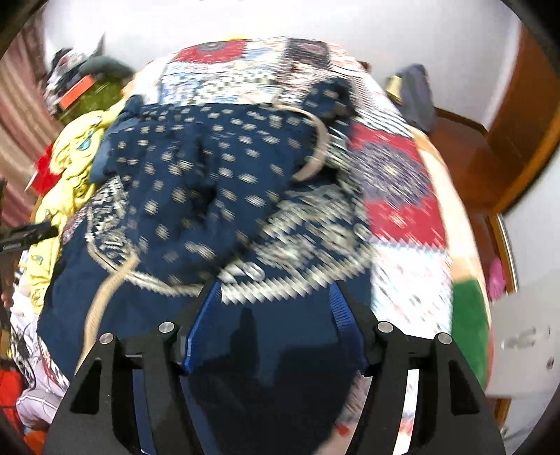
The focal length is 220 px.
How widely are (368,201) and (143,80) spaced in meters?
0.695

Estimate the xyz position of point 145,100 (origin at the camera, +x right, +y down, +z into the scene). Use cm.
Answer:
(-37.4, -38.3, 46.3)

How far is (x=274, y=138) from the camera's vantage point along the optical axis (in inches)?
8.69

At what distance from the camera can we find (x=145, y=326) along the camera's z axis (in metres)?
0.127

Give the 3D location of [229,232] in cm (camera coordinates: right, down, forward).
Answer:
(-3.6, 0.1, 18.0)

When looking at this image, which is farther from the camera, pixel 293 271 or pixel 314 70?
pixel 314 70

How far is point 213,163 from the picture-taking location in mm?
207

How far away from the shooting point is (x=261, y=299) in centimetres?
15.0

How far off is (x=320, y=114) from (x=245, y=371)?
258 mm

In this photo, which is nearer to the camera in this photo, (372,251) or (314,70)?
(372,251)

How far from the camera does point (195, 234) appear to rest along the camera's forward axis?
6.95 inches

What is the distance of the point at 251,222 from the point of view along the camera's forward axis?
189 mm

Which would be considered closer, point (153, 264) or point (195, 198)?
point (153, 264)

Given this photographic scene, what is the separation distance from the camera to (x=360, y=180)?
0.214m

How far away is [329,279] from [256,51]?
0.664 meters

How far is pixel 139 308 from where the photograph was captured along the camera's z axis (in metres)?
0.134

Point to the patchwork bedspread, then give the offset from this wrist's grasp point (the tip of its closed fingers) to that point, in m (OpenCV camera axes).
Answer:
(402, 195), offset (0.139, -0.075, 0.072)

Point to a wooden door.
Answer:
[517,133]

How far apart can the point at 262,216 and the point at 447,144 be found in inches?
59.44
